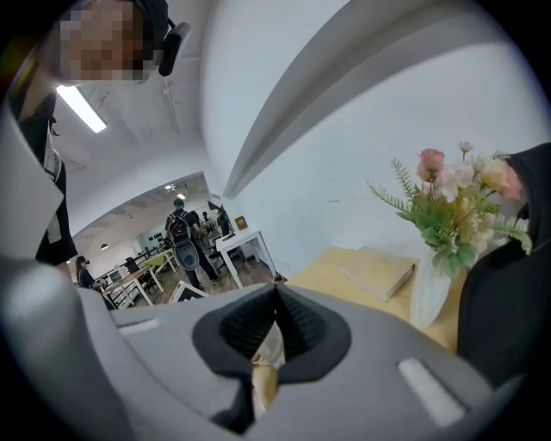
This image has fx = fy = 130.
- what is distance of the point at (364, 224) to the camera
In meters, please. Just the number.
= 0.48
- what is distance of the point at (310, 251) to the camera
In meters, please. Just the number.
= 0.93
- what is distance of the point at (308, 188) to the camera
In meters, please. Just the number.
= 0.70
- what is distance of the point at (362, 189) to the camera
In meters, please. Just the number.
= 0.44
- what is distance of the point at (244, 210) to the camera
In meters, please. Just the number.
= 2.11
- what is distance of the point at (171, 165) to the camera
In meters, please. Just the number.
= 2.18
